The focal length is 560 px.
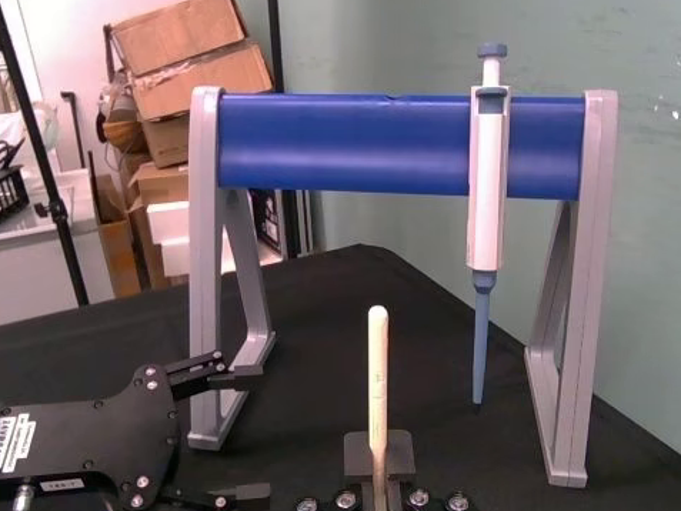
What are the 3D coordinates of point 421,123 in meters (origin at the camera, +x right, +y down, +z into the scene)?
(0.056, -0.091, 0.387)

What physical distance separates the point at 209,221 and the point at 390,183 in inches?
5.36

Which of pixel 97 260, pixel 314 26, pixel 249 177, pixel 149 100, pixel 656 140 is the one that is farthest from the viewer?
pixel 149 100

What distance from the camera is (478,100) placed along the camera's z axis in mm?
356

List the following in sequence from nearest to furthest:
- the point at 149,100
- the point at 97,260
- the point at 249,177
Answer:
the point at 249,177, the point at 97,260, the point at 149,100

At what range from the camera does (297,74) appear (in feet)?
5.450

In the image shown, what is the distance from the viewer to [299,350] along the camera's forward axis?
23.02 inches

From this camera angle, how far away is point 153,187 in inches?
65.79

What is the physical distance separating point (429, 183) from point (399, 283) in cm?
32.8

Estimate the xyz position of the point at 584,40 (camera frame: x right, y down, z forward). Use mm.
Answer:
(330, -291, 747)

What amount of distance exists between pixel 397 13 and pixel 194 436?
3.148 ft

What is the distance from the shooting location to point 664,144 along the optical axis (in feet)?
2.224

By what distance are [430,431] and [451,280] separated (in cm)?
71.3

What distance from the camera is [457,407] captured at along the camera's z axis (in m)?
0.497

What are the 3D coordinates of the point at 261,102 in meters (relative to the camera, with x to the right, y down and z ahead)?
(-0.057, -0.112, 0.406)

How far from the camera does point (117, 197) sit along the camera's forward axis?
2.261 m

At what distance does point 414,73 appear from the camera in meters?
1.123

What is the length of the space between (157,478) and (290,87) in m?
1.577

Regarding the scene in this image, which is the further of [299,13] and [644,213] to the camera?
[299,13]

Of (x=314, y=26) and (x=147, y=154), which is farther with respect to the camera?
(x=147, y=154)

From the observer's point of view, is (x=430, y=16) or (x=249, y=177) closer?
(x=249, y=177)

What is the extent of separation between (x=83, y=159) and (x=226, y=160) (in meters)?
2.302

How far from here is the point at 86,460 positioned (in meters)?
0.299
